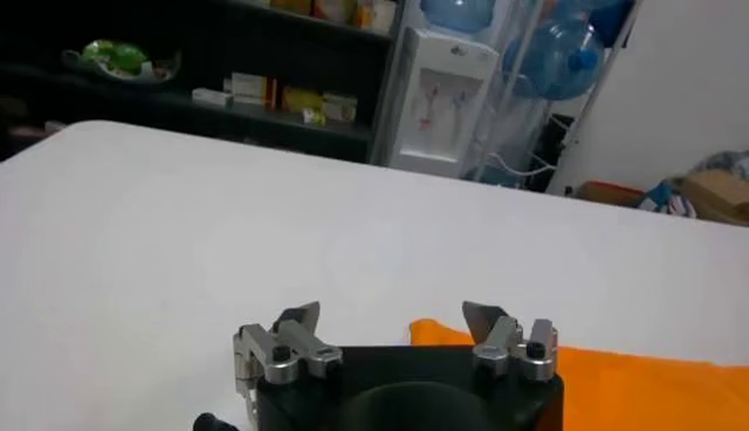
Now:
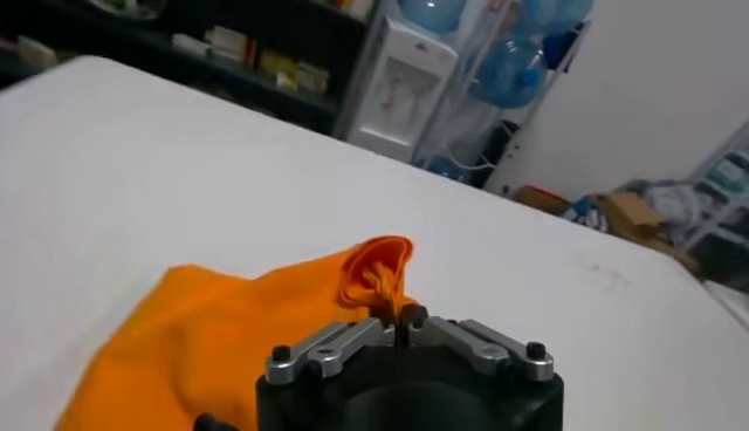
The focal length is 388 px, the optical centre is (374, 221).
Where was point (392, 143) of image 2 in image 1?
[437, 161]
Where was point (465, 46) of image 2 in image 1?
[499, 42]
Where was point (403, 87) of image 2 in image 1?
[441, 98]
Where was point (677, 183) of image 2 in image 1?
out of view
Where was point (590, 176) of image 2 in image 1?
[661, 158]
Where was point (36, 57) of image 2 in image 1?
hidden
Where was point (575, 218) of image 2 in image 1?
[656, 208]
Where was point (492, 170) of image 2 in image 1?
[553, 172]
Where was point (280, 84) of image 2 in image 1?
[307, 121]
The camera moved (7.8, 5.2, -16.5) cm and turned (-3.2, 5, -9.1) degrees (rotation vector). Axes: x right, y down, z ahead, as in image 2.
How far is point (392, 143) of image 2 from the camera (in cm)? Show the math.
Match in image 1: (437, 161)
Lens distortion: small
Corrected for the turn = (437, 161) rotated by (3.2, -5, 9.1) degrees = (414, 148)
Disparity in x = 414 − 392 = 22 px
Pixels from centre = 414 − 374 = 40 px
Depth = (focal length × move right − pixels from centre × move ahead) / disparity = (388 × 7.8 − 40 × (-16.5)) / 22 = (3026.4 − (-660)) / 22 = 3686.4 / 22 = 167.6 cm
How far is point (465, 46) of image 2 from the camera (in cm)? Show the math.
Match in image 1: (499, 42)
Lens distortion: small
Corrected for the turn = (499, 42) rotated by (3.2, -5, 9.1) degrees = (494, 40)
Disparity in x = 494 − 465 = 29 px
Pixels from centre = 494 − 374 = 120 px
Depth = (focal length × move right − pixels from centre × move ahead) / disparity = (388 × 7.8 − 120 × (-16.5)) / 29 = (3026.4 − (-1980)) / 29 = 5006.4 / 29 = 172.6 cm
